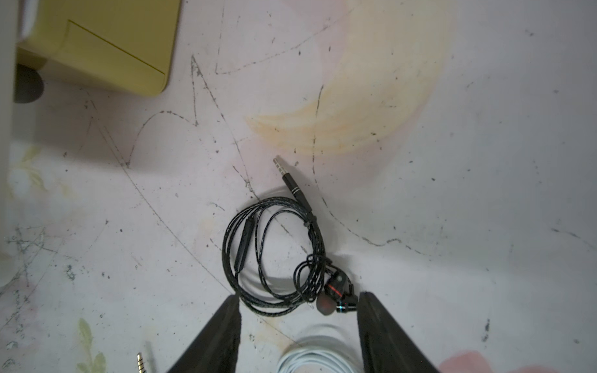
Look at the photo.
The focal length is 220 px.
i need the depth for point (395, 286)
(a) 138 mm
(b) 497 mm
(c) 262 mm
(a)
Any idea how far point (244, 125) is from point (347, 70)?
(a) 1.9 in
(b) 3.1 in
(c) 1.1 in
(b)
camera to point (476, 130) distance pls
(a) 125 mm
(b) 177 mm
(a)
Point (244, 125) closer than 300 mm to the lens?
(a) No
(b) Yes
(b)
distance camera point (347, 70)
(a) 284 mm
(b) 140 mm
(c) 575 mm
(b)
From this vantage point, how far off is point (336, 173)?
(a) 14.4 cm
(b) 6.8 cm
(a)
